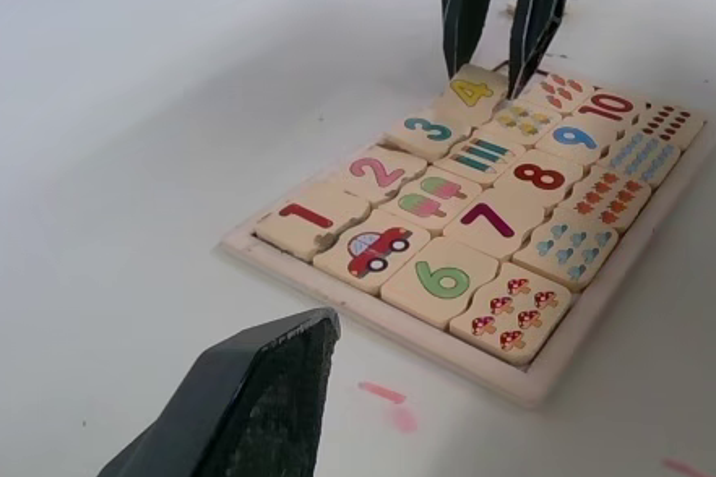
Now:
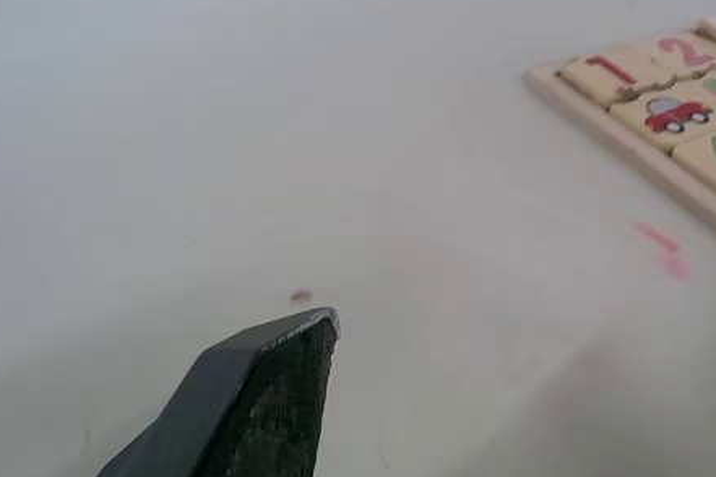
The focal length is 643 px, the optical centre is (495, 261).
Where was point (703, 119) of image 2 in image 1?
[404, 245]
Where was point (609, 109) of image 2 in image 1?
[312, 262]
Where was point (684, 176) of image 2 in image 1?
[396, 316]
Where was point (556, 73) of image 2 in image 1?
[251, 235]
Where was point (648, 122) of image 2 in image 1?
[352, 267]
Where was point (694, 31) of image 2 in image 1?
[381, 145]
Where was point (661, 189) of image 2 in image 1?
[377, 336]
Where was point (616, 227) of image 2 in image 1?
[340, 399]
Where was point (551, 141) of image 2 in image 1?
[259, 319]
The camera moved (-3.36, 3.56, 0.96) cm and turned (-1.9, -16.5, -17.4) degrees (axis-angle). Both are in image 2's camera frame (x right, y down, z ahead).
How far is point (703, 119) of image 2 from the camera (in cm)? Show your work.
Match in image 1: (404, 245)
Lens distortion: small
Corrected for the turn = (404, 245) rotated by (1.9, 16.5, 17.4) degrees = (600, 225)
Shift in y = 225 - 119 = 106 px
Pixels from centre = 225 - 261 = -36 px
Depth = (focal length * move down - pixels from centre * move ahead) / shift = (643 * 3.56 - (-36) * 0.96) / 106 = (2289.08 - (-34.56)) / 106 = 2323.64 / 106 = 21.9 cm
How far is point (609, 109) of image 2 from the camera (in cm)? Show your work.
Match in image 1: (312, 262)
Lens distortion: small
Corrected for the turn = (312, 262) rotated by (1.9, 16.5, 17.4) degrees = (510, 216)
Shift in y = 216 - 109 = 107 px
Pixels from centre = 216 - 261 = -45 px
Depth = (focal length * move down - pixels from centre * move ahead) / shift = (643 * 3.56 - (-45) * 0.96) / 107 = (2289.08 - (-43.2)) / 107 = 2332.28 / 107 = 21.8 cm
